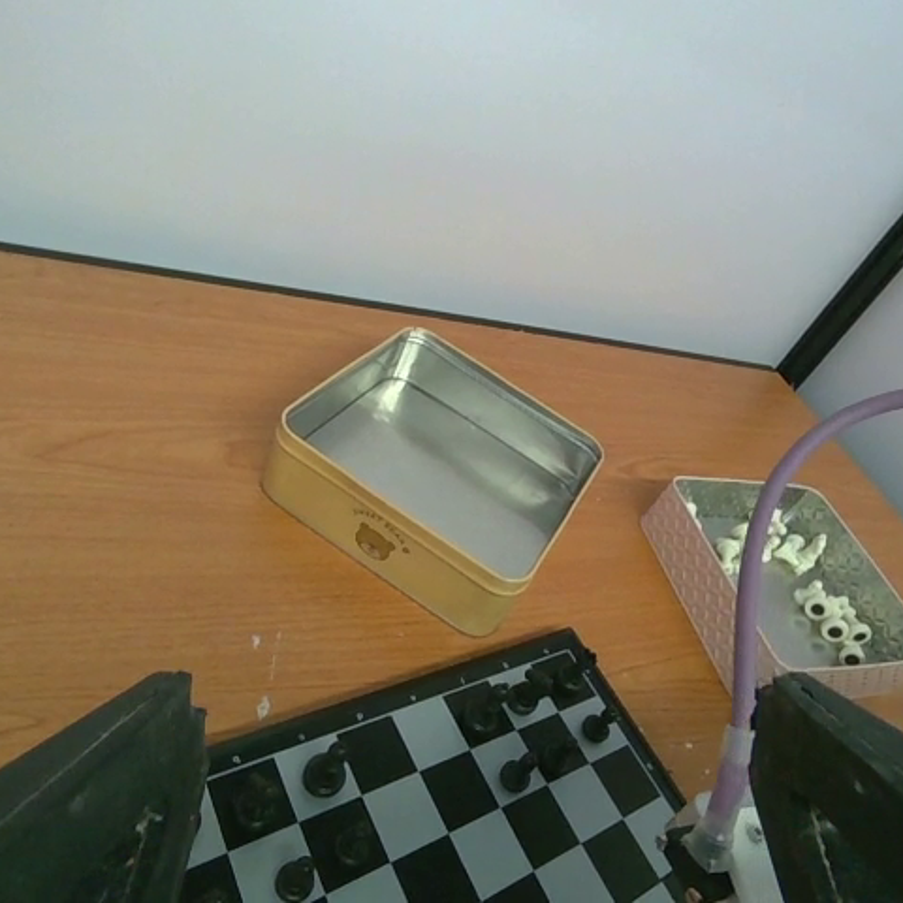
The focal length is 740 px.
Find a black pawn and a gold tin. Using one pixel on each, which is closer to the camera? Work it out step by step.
Black pawn: pixel (298, 875), depth ≈ 30.0 cm
Gold tin: pixel (414, 459), depth ≈ 54.7 cm
Compare the depths: 30.0 < 54.7
Answer: black pawn
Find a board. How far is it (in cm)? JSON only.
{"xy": [458, 838], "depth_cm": 34.3}
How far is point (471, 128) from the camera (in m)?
0.624
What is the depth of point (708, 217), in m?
0.768
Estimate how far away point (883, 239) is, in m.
0.865
